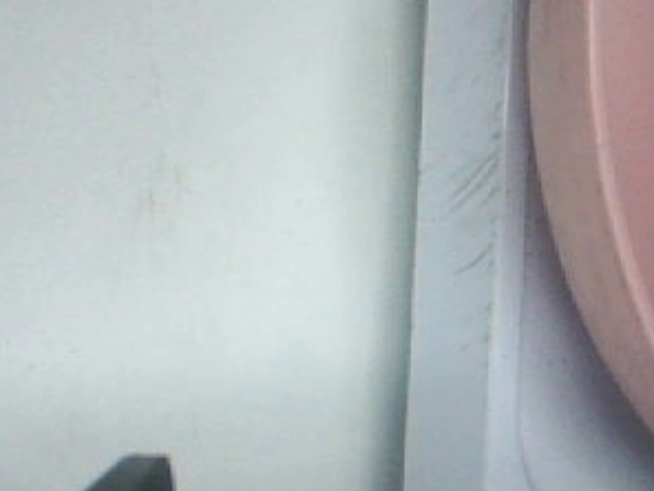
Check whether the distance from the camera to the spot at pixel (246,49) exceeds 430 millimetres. no
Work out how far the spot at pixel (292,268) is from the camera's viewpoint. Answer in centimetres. approximately 25.3 centimetres
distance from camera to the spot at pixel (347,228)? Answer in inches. approximately 10.2 inches
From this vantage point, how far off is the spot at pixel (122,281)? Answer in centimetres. approximately 23.2 centimetres
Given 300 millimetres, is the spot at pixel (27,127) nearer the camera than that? yes
